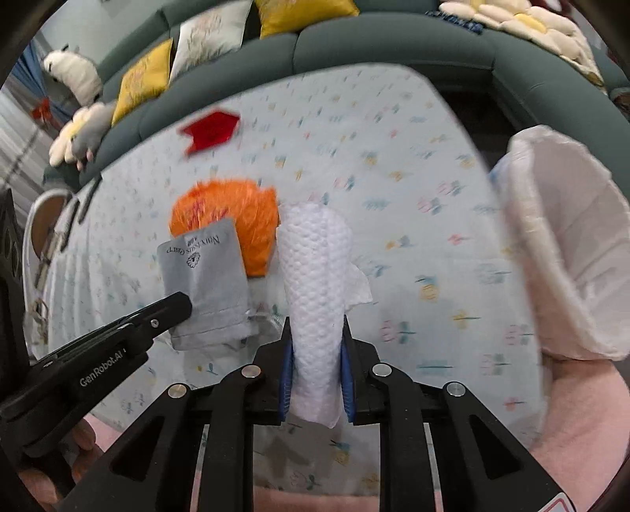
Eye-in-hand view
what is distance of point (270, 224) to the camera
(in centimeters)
19.6cm
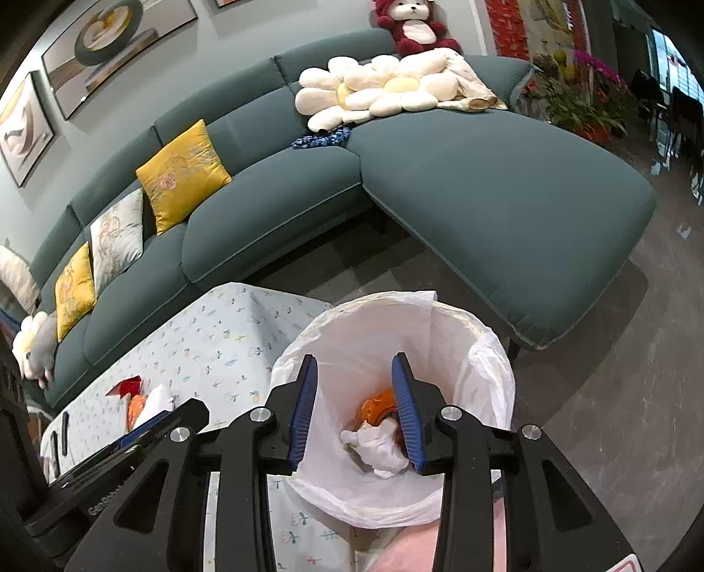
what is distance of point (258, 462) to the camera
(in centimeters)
6.3cm
